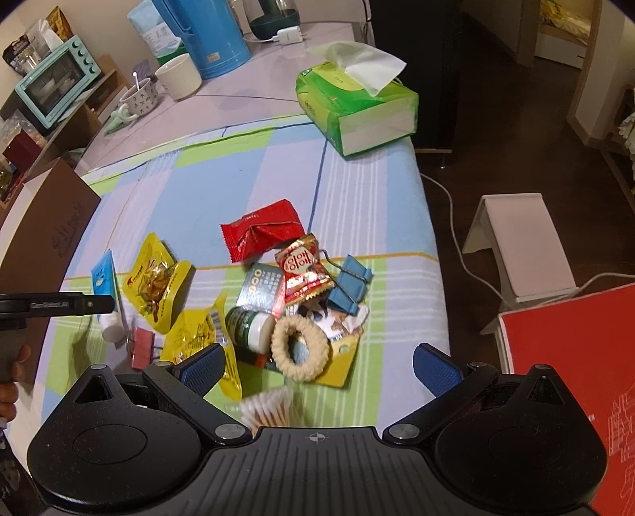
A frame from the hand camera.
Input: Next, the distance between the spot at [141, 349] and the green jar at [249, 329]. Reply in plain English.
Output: Around 5.3 inches, point to point.
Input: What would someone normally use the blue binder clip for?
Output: It is normally used to hold loose sheets of paper together.
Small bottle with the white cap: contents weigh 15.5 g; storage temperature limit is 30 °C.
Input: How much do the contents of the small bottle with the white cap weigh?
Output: 15.5 g
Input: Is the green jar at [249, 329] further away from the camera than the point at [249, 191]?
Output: nope
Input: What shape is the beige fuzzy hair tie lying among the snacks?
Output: It is a ring with an open hole in the middle.
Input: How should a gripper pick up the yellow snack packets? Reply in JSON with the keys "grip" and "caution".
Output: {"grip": "pinch gently by a sealed edge", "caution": "avoid squeezing hard, as the packet could burst or its contents could be crushed"}
